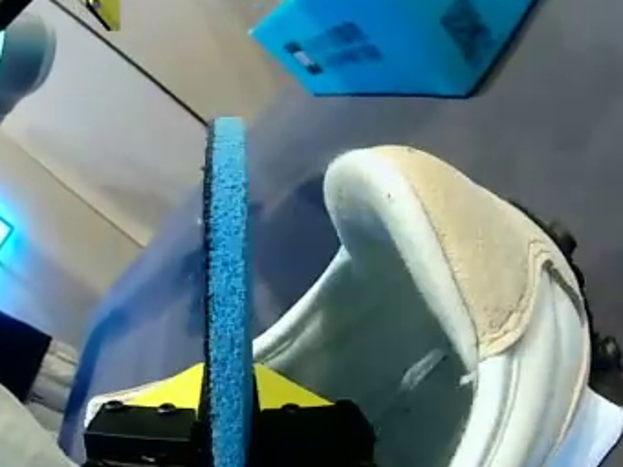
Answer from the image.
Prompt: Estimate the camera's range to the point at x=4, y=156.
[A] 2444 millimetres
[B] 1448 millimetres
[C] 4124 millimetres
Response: B

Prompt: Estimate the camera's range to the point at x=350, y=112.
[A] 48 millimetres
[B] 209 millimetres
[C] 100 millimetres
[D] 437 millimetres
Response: D

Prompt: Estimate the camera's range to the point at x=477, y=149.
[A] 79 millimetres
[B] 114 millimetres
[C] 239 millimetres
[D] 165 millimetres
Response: C

